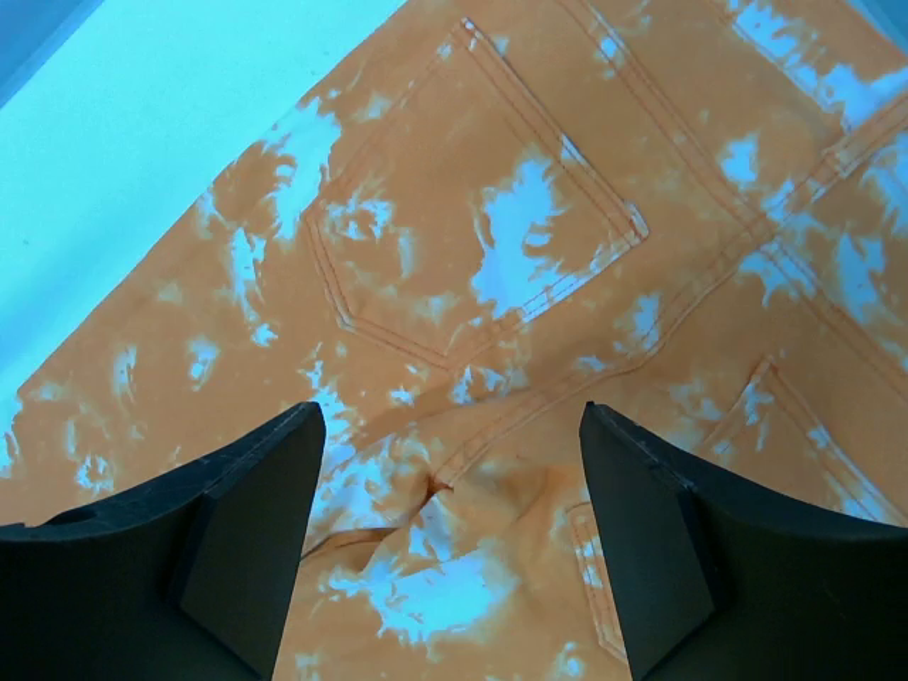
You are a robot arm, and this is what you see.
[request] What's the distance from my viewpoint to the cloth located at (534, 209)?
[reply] 26.3cm
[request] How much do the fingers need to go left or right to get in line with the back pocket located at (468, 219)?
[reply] 0.9cm right
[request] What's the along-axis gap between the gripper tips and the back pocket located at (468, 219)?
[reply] 14.1cm
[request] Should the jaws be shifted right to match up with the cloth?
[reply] yes
